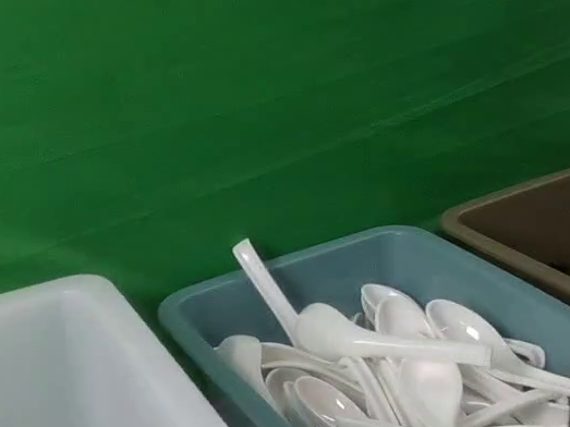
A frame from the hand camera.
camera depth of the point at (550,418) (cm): 62.8
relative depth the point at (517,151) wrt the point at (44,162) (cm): 20.6
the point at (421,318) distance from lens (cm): 67.8
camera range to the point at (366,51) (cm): 74.7
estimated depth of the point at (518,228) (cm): 84.5
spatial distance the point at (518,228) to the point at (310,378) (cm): 28.4
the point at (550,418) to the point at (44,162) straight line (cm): 36.5
